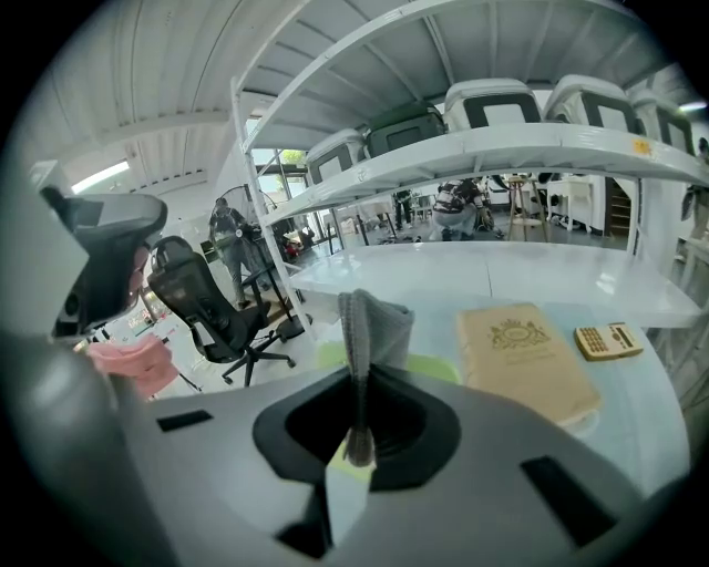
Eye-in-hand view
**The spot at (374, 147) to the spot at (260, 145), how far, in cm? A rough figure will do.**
It comes to 65 centimetres.

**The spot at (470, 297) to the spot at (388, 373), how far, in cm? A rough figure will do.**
It comes to 41 centimetres.

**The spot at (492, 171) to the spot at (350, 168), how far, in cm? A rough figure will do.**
It comes to 72 centimetres.

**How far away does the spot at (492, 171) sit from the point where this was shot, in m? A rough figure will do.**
I'd say 0.59 metres.

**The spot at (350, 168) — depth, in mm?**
Roughly 415 millimetres.

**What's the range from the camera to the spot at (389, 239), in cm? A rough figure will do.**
267 centimetres, roughly.

